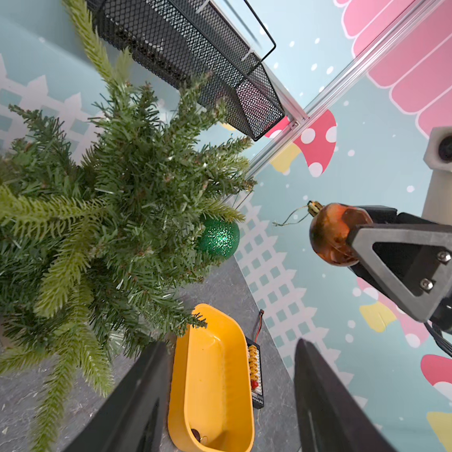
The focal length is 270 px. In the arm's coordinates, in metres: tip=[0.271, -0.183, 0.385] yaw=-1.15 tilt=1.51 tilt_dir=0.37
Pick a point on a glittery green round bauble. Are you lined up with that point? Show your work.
Glittery green round bauble: at (219, 241)
Spot straight below the gripper: below the picture
Error right in the picture ≈ 0.036 m
Error up in the picture ≈ 0.170 m
Picture right, in the arm's axes = (cos(yaw), sin(yaw)) = (cos(-1.15), sin(-1.15)) = (0.408, -0.913)
Picture up, in the arm's axes = (-sin(yaw), cos(yaw)) = (0.913, 0.408)
Move = error right × picture right + error up × picture up = 0.036 × (0.408, -0.913) + 0.170 × (0.913, 0.408) = (0.170, 0.036) m
New position = tip + move = (0.271, -0.183) + (0.170, 0.036) = (0.441, -0.147) m
Distance to move = √(0.170² + 0.036²) = 0.174 m
Lined up (within 0.02 m)? 0.174 ≥ 0.02, so no
